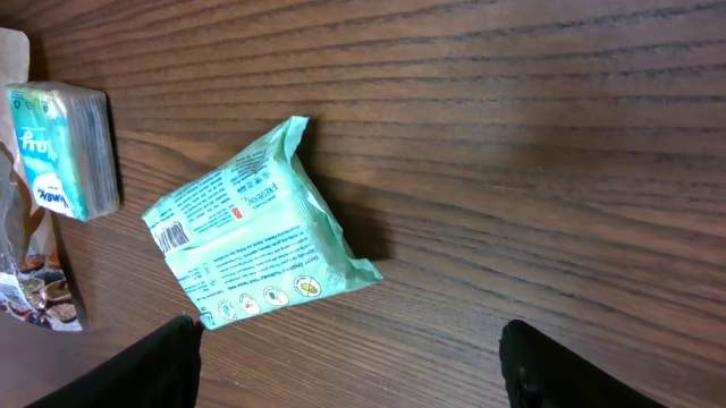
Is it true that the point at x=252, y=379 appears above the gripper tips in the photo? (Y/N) N
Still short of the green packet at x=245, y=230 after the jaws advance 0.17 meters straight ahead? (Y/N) N
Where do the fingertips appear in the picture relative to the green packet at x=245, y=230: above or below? below
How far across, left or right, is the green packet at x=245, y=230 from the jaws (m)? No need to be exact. left 0.05
